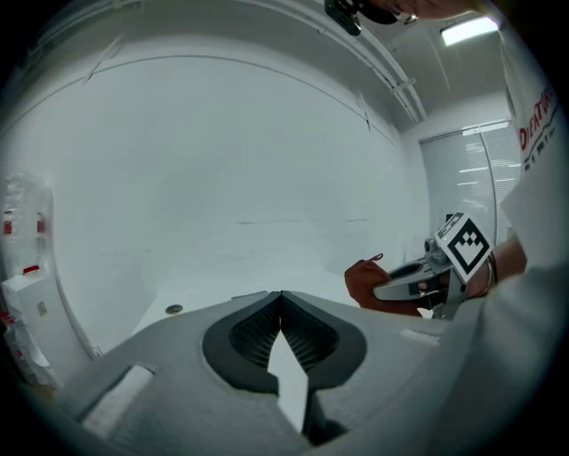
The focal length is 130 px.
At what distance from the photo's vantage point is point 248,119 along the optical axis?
58.9 centimetres

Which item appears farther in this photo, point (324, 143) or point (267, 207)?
point (324, 143)

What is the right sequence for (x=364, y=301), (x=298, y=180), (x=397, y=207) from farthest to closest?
1. (x=397, y=207)
2. (x=298, y=180)
3. (x=364, y=301)

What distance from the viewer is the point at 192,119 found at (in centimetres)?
46.5

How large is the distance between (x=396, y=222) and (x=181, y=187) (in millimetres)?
1982

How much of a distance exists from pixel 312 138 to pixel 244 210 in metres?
0.648

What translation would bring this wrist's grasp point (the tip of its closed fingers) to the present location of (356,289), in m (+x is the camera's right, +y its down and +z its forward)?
(0.116, 0.057, 0.093)

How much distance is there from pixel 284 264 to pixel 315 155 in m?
0.679

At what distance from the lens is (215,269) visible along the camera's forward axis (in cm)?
52.9

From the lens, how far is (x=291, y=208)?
69.7 centimetres

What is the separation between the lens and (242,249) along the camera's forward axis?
0.584 m

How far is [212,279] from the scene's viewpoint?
0.521 metres

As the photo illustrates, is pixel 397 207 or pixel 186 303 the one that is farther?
pixel 397 207

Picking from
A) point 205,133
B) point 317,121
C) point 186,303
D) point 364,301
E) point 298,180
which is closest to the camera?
point 364,301

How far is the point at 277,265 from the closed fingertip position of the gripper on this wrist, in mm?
569

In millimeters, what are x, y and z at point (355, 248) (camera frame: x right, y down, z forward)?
(540, 172, 944)

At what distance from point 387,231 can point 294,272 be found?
1.170 m

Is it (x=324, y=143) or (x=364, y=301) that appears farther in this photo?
(x=324, y=143)

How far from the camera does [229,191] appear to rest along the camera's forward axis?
0.561 metres

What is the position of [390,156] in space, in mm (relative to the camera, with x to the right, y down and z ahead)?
(1405, -923, 1375)

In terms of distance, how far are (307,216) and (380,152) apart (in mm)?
1359

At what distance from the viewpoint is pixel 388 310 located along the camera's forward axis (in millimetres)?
161

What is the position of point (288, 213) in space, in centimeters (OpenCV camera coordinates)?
(2.3, -6.7, 68.9)

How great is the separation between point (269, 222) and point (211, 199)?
286 millimetres

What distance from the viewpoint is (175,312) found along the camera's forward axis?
352 millimetres

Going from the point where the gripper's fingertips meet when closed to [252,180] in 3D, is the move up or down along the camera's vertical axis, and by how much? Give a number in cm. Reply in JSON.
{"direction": "up", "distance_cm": 27.1}

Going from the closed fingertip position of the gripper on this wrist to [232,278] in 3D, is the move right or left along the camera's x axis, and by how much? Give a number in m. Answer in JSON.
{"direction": "left", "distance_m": 0.240}
